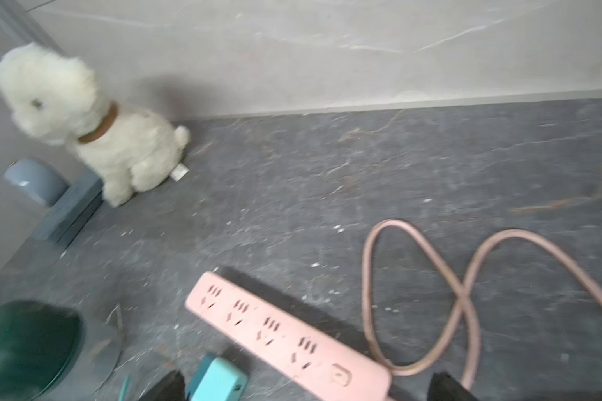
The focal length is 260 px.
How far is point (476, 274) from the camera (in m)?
0.26
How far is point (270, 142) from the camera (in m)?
0.46
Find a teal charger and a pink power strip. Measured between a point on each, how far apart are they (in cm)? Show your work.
Teal charger: at (217, 385), depth ≈ 24.9 cm
Pink power strip: at (329, 368), depth ≈ 22.7 cm
Difference in the image plane ≈ 10.7 cm
Depth difference = 24.9 − 22.7 = 2.2 cm
Straight-line distance = √(difference in the image plane² + depth difference²) = √(10.7² + 2.2²) = 10.9 cm
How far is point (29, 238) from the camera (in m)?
0.52
